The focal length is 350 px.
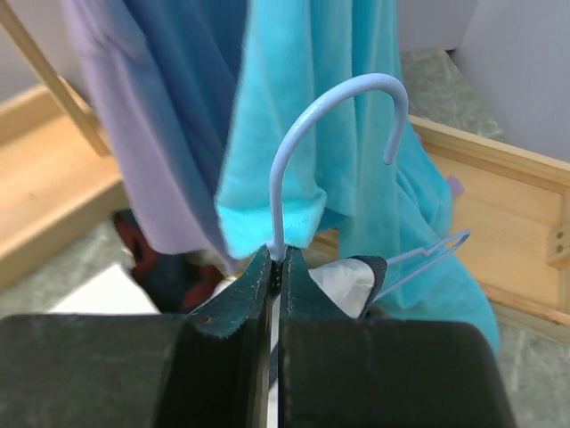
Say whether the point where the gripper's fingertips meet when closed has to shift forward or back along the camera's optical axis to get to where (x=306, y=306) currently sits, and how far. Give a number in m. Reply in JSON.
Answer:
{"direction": "back", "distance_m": 0.066}

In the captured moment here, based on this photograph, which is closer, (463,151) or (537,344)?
(537,344)

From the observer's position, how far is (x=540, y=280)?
0.440 metres

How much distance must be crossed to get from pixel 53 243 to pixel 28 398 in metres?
0.495

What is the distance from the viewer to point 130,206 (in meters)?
0.491

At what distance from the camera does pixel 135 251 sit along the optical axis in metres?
0.407

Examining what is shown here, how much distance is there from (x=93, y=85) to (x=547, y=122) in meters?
0.601

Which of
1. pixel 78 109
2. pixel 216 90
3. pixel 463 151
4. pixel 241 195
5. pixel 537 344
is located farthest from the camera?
pixel 463 151

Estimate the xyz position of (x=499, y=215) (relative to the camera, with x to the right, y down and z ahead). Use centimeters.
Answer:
(29.1, 0.5, 48.6)

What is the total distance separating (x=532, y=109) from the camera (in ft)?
1.781

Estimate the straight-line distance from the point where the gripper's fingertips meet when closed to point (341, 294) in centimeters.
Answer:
5.3

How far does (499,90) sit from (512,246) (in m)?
0.298

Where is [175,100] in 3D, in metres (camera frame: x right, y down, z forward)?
(-0.065, -0.062, 0.193)

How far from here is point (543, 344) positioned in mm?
408

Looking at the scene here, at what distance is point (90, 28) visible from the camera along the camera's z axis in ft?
0.451

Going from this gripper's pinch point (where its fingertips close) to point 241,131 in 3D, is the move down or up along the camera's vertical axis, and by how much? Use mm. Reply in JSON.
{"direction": "up", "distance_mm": 49}

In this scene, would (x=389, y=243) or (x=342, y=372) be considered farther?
(x=389, y=243)

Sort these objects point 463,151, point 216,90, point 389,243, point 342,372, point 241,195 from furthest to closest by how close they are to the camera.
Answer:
1. point 463,151
2. point 389,243
3. point 216,90
4. point 241,195
5. point 342,372

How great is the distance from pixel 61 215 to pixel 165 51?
0.340 m

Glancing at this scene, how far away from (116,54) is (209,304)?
0.119 m

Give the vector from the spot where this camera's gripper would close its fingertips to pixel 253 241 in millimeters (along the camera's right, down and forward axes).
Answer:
(-12, -5, 13)

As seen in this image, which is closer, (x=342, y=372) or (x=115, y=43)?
(x=342, y=372)

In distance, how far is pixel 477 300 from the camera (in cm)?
37.2

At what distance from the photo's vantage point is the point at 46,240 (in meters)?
0.427

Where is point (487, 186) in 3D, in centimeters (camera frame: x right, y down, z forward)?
(28.7, -3.7, 50.9)

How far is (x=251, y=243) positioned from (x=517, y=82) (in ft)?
1.959

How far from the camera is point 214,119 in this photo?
0.242 metres
